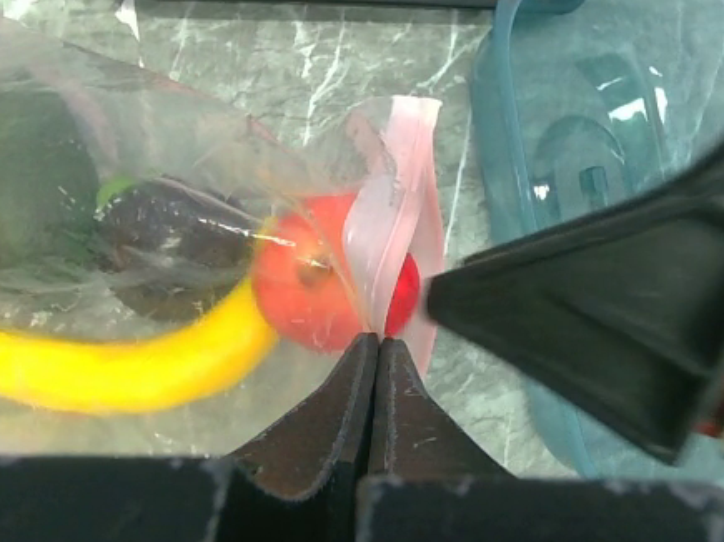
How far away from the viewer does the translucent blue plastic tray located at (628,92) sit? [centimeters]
49.6 centimeters
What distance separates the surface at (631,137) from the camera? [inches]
19.4 inches
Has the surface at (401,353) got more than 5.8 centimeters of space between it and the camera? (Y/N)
Y
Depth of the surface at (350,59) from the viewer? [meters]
0.395 meters
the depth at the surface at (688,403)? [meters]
0.156 meters
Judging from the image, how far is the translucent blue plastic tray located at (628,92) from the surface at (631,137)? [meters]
0.036 meters
